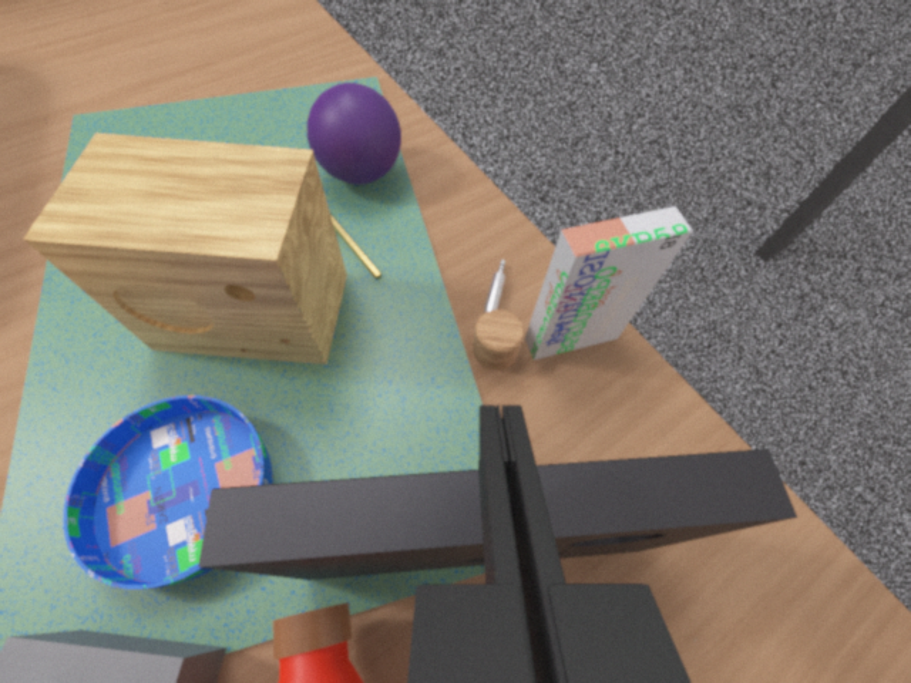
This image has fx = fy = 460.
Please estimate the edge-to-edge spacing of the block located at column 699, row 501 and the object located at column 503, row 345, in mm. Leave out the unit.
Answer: 87
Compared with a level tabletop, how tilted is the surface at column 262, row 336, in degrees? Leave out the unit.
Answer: 90
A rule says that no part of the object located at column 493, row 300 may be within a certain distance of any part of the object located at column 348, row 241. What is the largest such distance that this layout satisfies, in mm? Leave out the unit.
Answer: 72
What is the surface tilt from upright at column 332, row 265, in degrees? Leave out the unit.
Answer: 0
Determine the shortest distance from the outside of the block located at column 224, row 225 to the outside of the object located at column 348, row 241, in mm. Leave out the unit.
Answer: 13
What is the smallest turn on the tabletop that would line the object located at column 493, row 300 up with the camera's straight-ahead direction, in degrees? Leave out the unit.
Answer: 11
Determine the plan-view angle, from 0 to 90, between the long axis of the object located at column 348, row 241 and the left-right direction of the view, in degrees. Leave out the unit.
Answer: 53
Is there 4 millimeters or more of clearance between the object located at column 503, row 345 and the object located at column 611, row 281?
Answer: yes
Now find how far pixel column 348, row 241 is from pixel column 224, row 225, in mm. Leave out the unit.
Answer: 125
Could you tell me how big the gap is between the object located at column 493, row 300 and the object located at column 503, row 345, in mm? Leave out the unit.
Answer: 7
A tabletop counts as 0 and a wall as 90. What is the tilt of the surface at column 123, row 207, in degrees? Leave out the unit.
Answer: 0
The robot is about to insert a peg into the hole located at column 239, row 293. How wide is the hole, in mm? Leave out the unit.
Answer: 14
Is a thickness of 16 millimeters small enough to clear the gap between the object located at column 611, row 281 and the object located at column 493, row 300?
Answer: yes
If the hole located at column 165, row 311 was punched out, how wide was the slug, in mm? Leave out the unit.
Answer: 46
